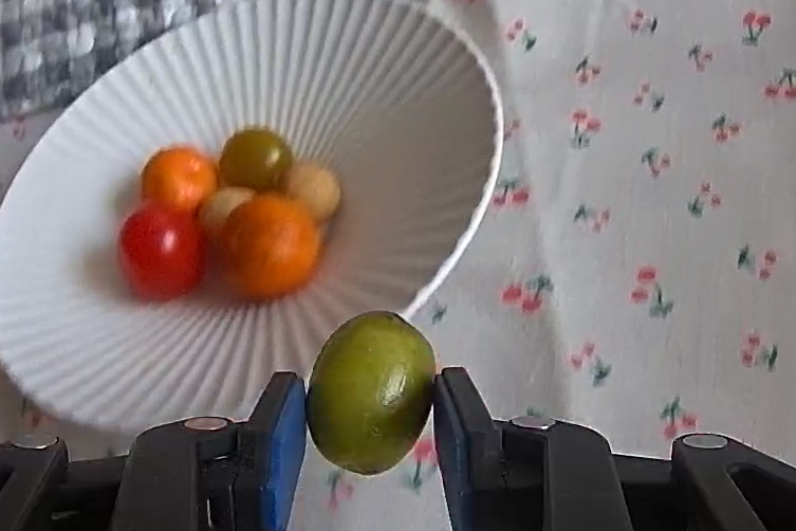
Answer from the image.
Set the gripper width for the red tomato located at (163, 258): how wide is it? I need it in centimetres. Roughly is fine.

3

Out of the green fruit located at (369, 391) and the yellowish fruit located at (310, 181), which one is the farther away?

yellowish fruit

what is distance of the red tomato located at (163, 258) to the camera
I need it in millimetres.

281

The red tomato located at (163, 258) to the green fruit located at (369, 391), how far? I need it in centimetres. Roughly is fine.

17

